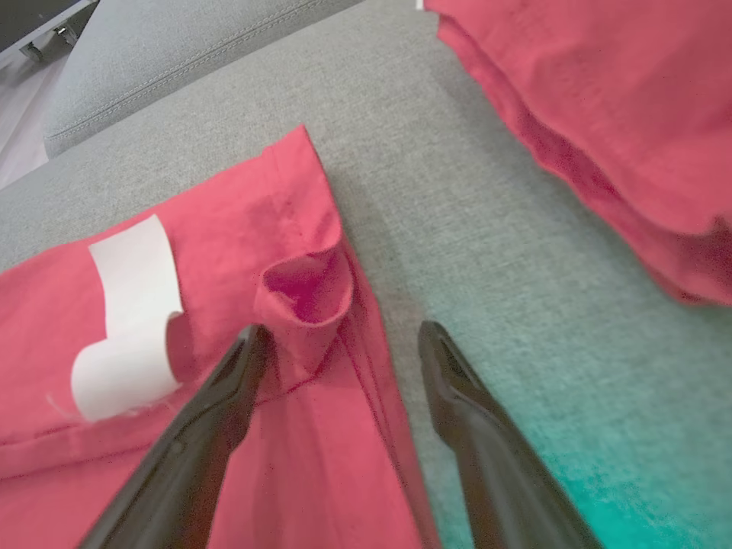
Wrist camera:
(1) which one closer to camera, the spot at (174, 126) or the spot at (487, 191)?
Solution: The spot at (487, 191).
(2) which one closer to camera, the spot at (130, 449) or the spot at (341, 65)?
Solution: The spot at (130, 449).
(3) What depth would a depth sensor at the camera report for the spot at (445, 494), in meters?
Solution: 0.078 metres.
